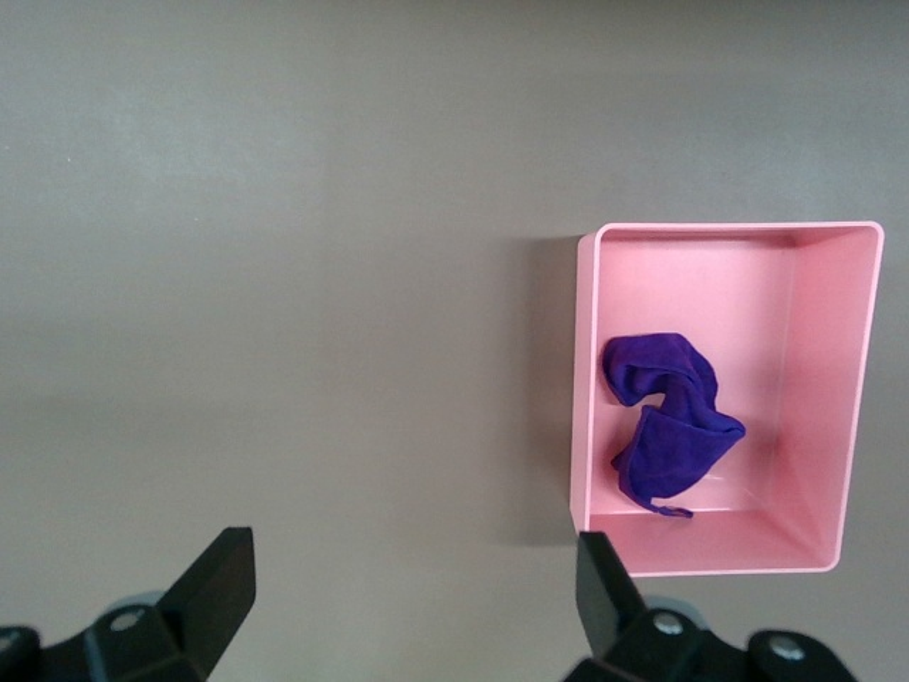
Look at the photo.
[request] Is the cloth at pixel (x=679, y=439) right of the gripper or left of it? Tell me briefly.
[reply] To bring the tool in line with the cloth at pixel (x=679, y=439), nudge it right.
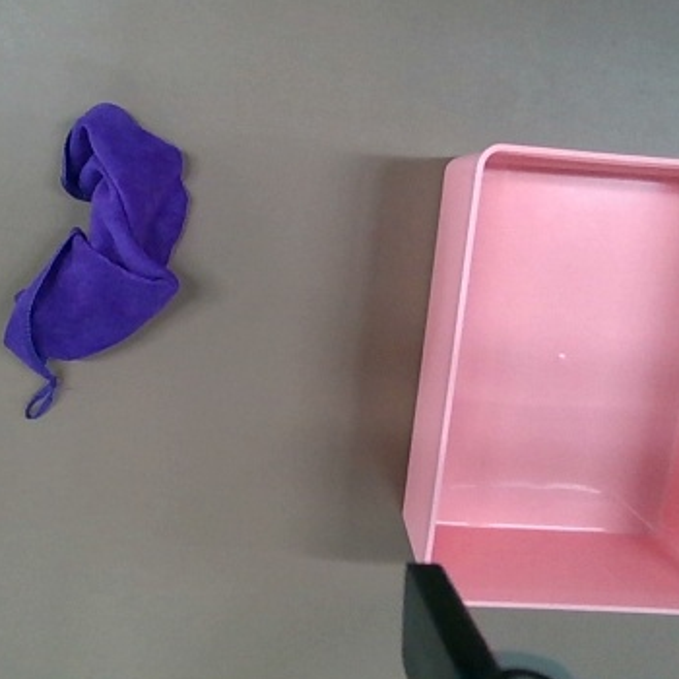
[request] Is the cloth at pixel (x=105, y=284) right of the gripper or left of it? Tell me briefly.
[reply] To bring the tool in line with the cloth at pixel (x=105, y=284), nudge it left.
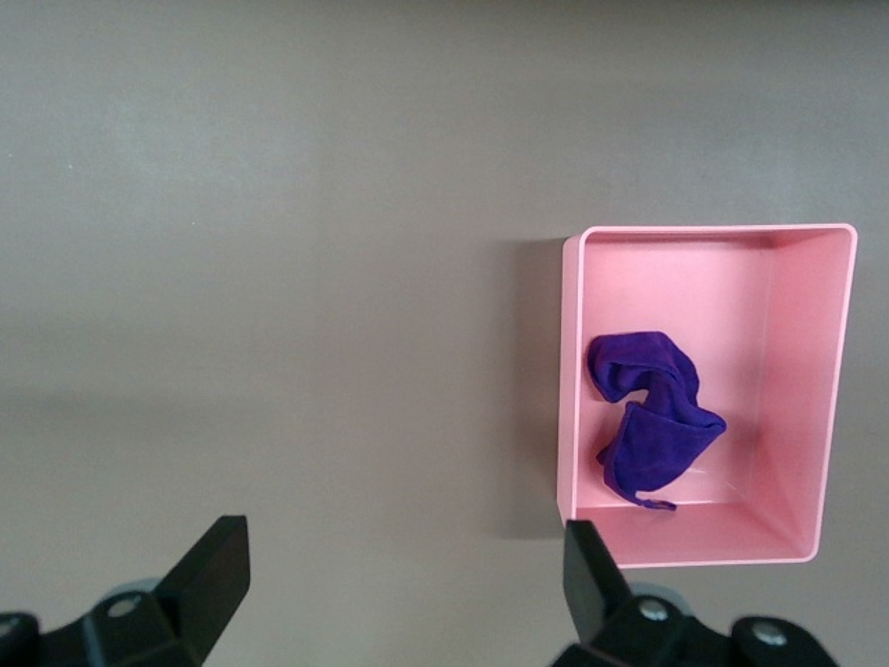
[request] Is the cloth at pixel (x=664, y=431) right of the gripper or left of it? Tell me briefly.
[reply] To bring the tool in line with the cloth at pixel (x=664, y=431), nudge it right.
